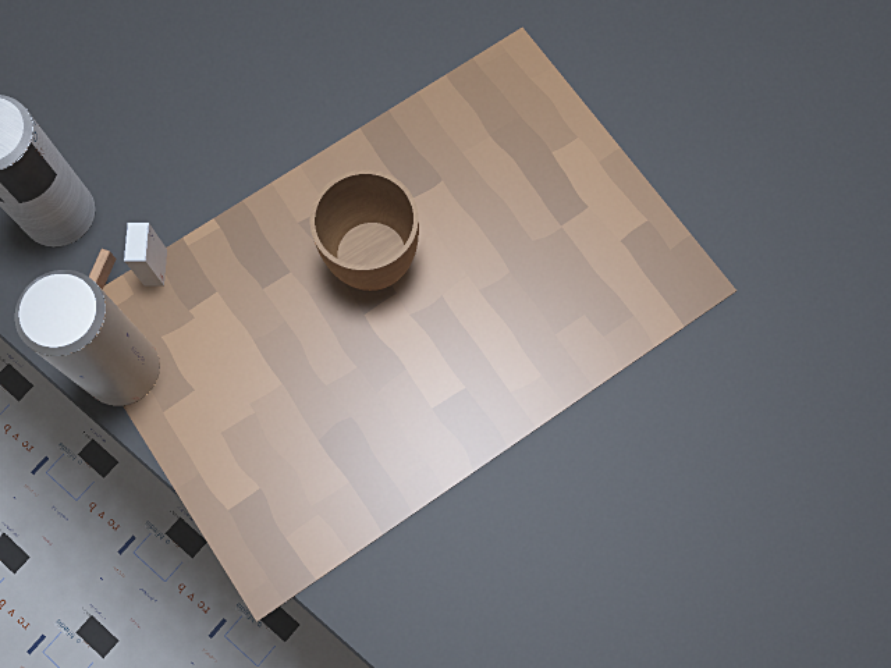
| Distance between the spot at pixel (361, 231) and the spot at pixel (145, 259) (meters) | 0.15 |
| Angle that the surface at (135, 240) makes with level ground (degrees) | 0 |
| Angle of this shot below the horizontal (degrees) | 73 |
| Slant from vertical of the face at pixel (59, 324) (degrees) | 90 |
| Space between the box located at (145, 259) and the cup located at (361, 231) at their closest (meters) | 0.11 |
